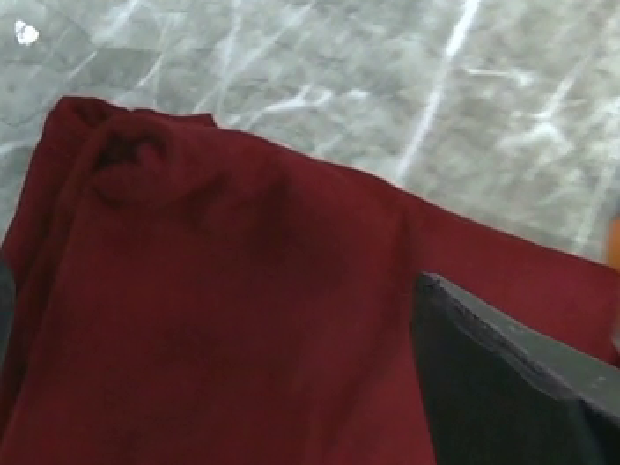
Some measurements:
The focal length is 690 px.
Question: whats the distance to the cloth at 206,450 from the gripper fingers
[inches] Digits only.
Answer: 4.4

